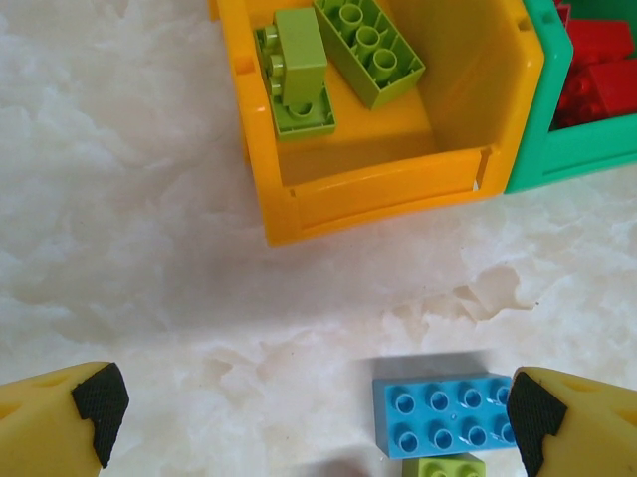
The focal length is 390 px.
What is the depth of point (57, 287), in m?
0.185
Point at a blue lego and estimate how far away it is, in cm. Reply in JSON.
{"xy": [447, 411], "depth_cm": 17.8}
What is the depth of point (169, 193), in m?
0.202
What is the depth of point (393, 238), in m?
0.213
